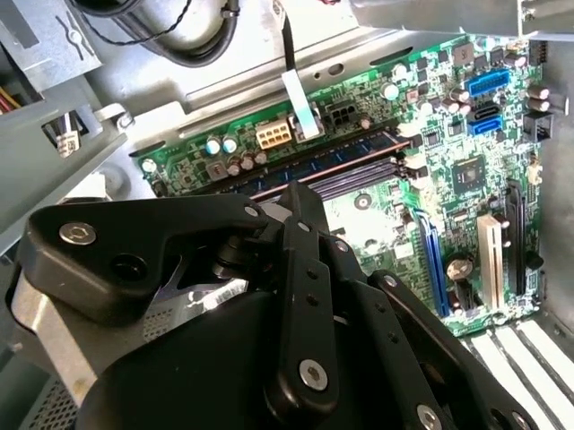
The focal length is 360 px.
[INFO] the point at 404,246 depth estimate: 26.1 cm
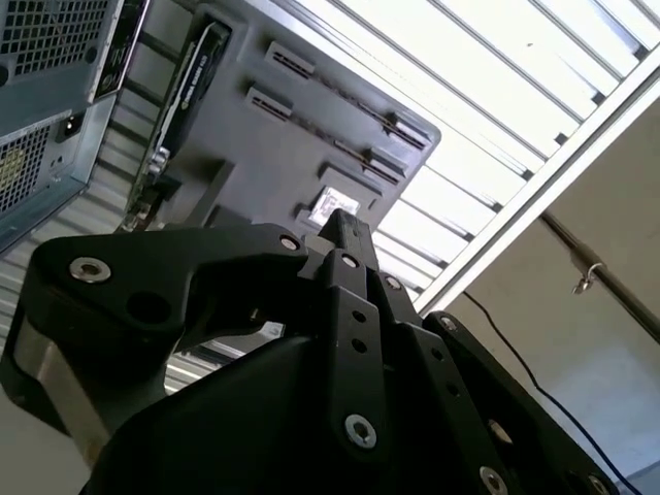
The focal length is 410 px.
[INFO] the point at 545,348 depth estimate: 160.8 cm
